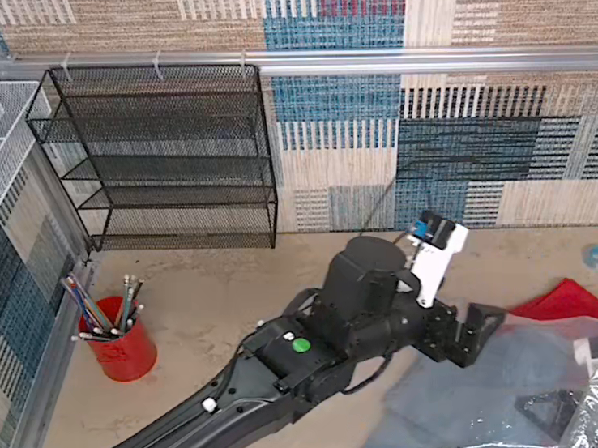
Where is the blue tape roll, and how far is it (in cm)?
(597, 256), 118.8 cm
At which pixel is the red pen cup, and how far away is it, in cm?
(129, 355), 98.3 cm
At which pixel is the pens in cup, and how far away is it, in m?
(100, 330), 0.893 m
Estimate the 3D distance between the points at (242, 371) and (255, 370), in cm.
1.1
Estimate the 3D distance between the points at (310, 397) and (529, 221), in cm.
86.3
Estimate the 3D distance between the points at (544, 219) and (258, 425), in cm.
93.0
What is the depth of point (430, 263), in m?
0.618
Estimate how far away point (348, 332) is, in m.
0.549
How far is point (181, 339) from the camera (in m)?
1.076
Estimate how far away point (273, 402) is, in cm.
50.4
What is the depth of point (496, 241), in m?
1.223
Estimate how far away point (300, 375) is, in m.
0.516
